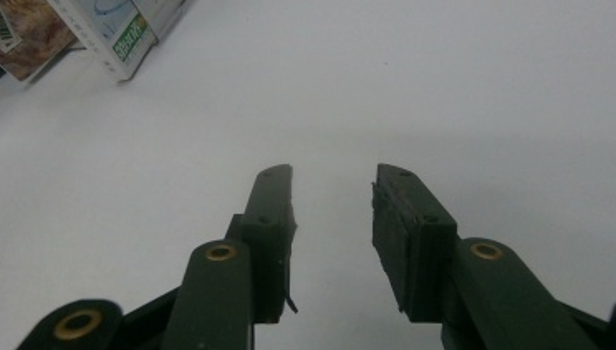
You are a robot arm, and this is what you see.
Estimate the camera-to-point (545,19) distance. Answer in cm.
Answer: 20.1 cm
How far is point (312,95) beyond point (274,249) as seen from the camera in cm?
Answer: 14.2 cm
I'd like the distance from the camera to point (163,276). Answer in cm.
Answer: 17.2 cm
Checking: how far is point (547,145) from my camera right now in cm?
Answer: 15.8 cm
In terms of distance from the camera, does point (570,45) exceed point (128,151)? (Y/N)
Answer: N
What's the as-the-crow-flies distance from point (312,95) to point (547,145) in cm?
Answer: 12.3 cm
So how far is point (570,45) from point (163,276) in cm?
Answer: 23.6 cm
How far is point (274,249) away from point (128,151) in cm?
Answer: 19.7 cm
